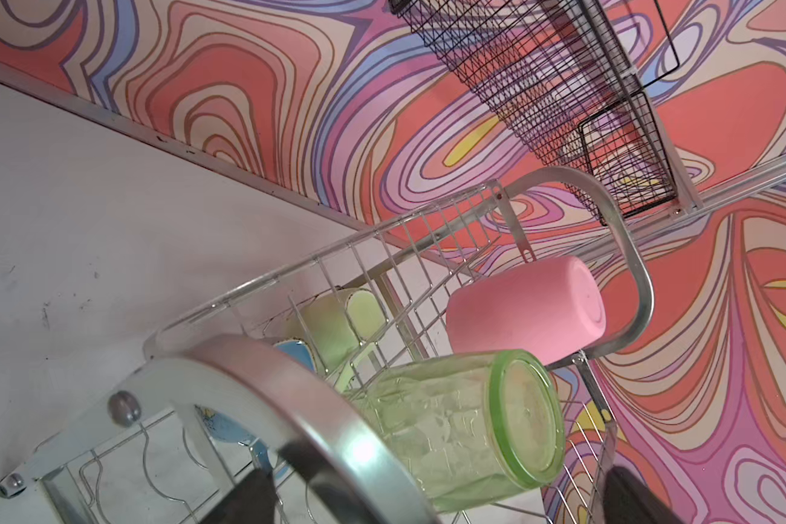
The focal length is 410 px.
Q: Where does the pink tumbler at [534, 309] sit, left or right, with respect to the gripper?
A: Right.
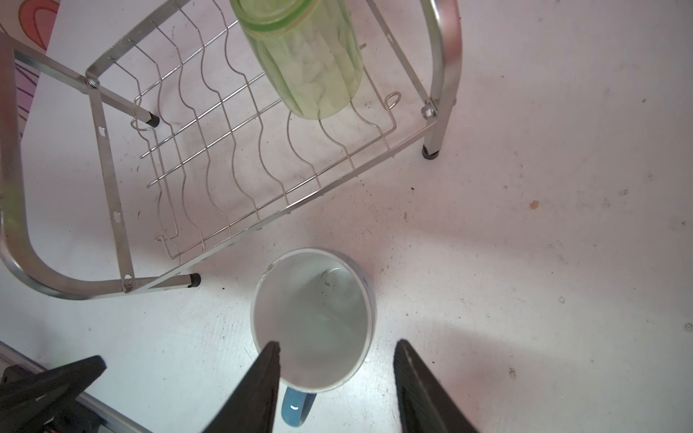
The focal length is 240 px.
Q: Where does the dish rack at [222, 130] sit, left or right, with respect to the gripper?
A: Left.
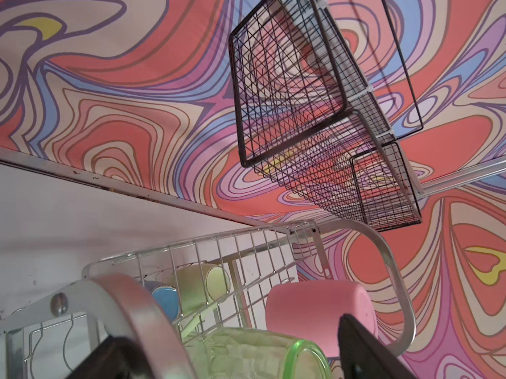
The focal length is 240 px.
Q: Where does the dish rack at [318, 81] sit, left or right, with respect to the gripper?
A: Right.
